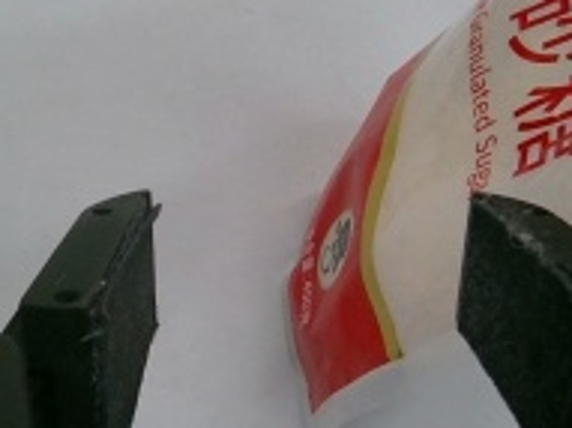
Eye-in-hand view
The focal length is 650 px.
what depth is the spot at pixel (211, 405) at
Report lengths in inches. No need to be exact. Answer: I'd estimate 7 inches.
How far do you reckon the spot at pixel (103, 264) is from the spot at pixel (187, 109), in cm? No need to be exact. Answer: The distance is about 15 centimetres.
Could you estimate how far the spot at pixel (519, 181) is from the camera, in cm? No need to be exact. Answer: That's 12 centimetres.
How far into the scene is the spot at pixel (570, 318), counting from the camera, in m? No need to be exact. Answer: Approximately 0.08 metres.
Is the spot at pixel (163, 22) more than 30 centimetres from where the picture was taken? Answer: no
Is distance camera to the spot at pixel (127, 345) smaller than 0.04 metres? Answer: no
